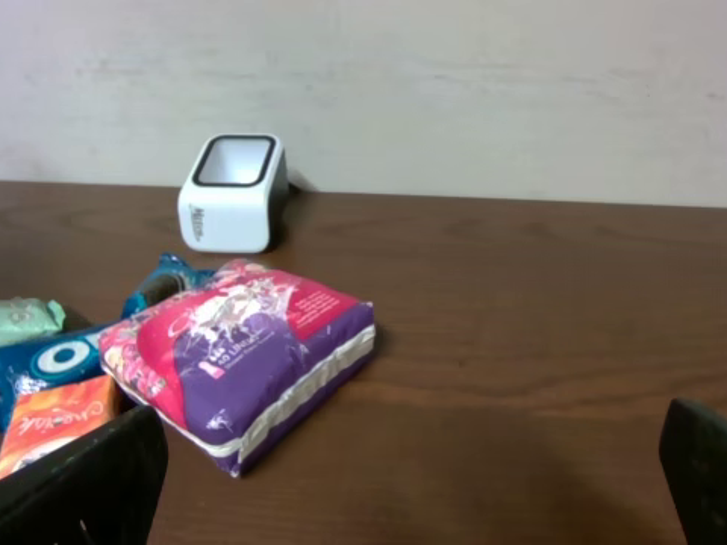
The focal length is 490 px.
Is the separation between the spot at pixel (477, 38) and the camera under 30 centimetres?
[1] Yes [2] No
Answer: 2
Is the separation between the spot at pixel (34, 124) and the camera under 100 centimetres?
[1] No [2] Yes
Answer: 2
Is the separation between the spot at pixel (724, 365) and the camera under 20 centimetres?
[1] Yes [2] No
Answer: 2
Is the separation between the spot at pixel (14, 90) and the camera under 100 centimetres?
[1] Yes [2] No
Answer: 1
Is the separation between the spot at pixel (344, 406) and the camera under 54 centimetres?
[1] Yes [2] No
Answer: 1
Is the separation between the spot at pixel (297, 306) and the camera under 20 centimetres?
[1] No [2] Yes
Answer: 1
